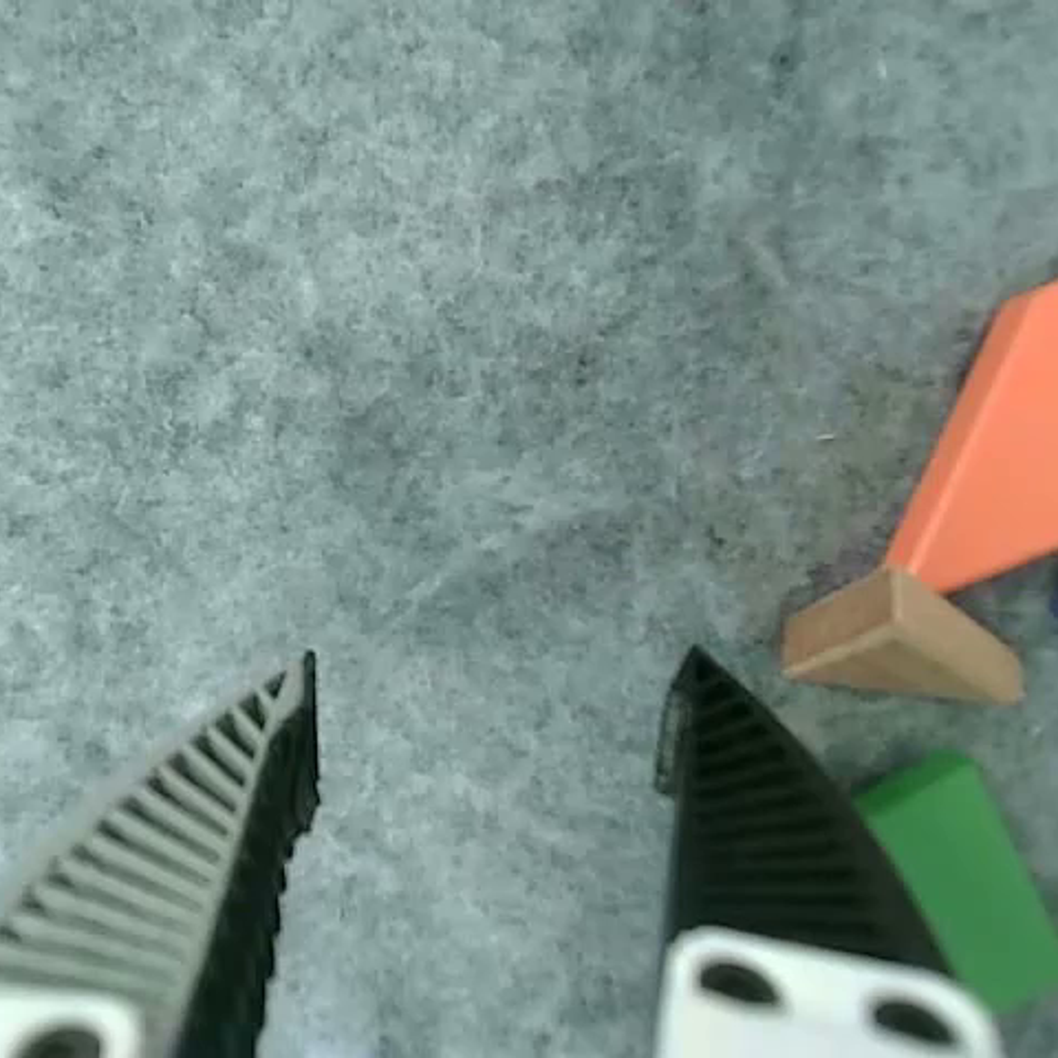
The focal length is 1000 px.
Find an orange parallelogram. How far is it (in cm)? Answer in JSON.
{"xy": [1045, 428], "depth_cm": 13.0}
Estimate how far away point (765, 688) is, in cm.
14.3
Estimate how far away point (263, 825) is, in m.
0.100
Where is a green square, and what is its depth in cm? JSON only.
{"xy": [966, 873], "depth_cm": 13.3}
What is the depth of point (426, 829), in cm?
14.5
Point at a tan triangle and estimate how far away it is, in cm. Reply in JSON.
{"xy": [900, 642], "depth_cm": 12.1}
